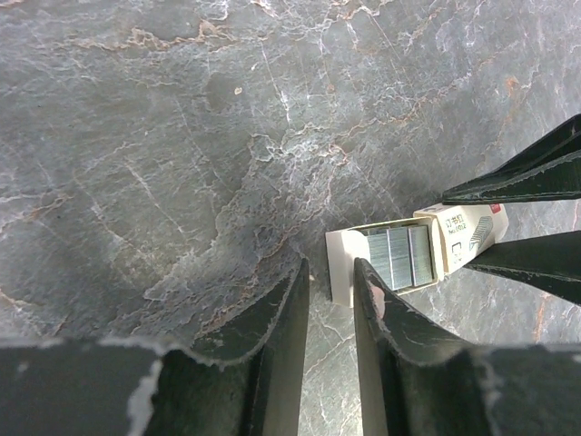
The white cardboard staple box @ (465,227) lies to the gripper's right.
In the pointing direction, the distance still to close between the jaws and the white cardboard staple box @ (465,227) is 4 centimetres.
